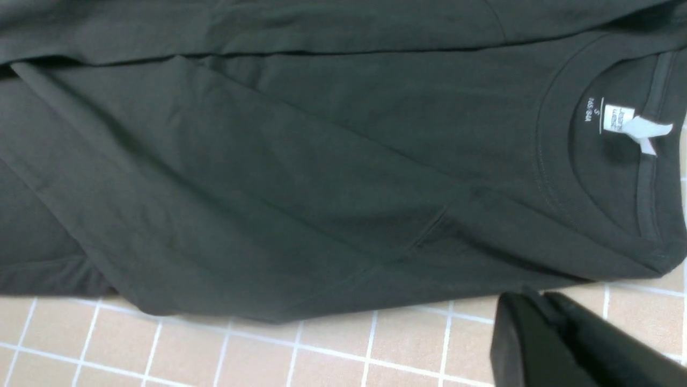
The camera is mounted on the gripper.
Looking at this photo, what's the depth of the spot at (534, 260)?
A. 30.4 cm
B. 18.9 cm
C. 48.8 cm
A

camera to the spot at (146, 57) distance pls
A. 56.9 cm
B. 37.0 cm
B

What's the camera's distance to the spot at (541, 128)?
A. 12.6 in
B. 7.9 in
A

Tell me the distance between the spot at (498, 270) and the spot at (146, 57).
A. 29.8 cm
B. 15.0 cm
A

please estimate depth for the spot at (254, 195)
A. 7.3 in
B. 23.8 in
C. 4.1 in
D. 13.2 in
D

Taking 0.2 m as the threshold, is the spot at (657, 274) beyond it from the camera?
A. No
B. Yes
B

